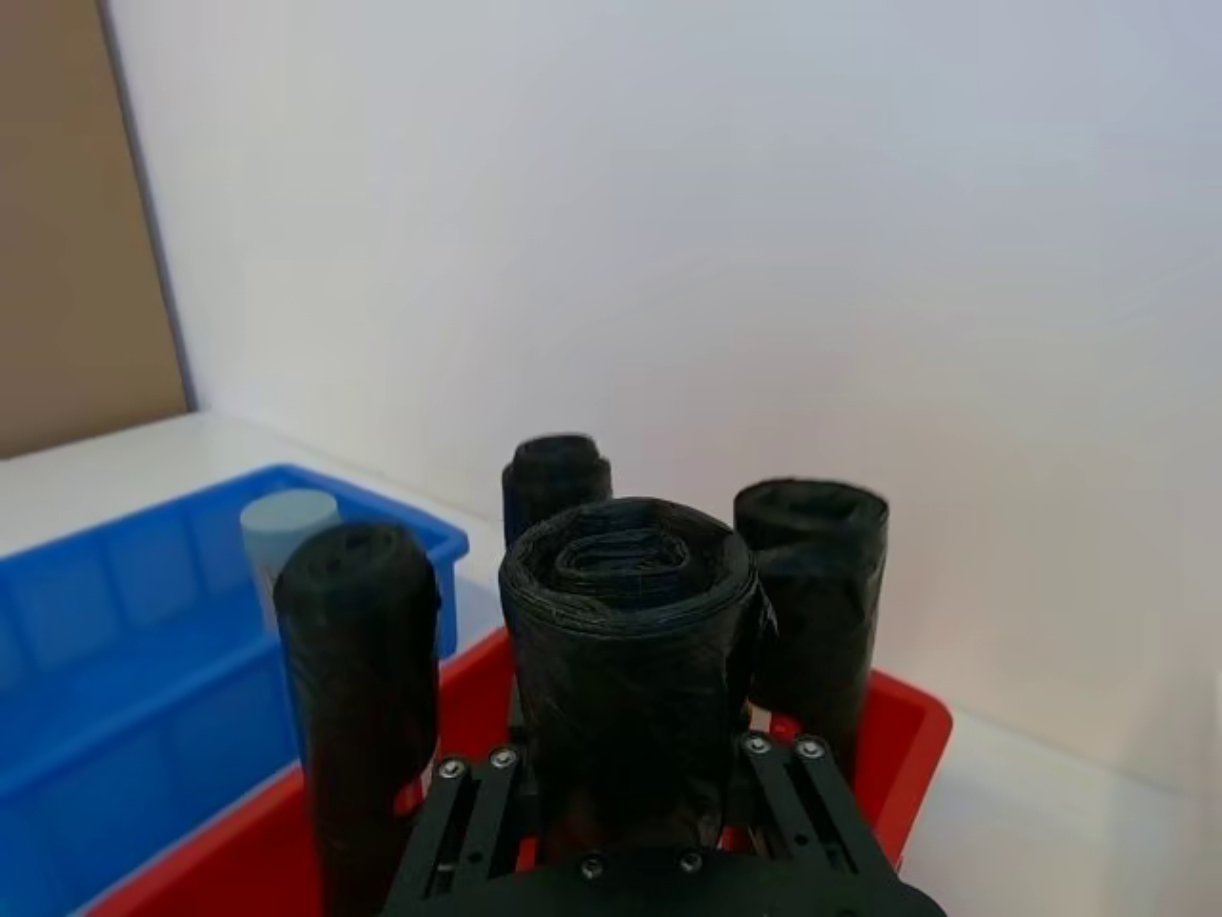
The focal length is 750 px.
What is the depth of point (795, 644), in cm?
22.9
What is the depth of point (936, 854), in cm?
30.7
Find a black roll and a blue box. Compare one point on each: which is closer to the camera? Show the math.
Black roll: pixel (358, 600), depth ≈ 18.7 cm
Blue box: pixel (146, 715), depth ≈ 27.8 cm
Compare the depths: 18.7 < 27.8
Answer: black roll
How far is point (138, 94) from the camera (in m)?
0.68
